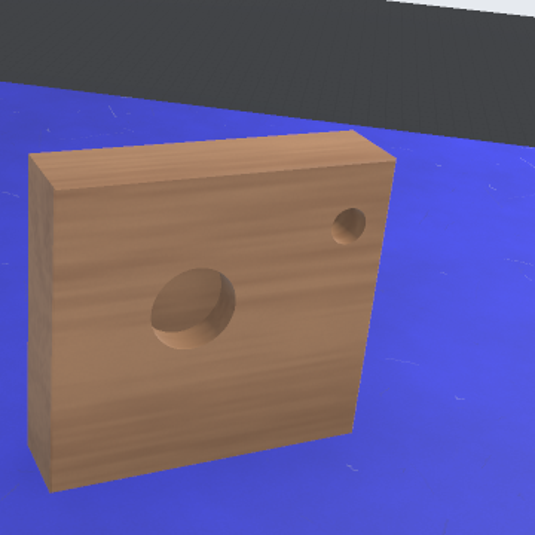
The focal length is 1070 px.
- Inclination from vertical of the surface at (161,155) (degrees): 90
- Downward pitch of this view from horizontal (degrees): 26
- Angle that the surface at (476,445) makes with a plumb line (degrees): 90
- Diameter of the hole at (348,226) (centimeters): 1
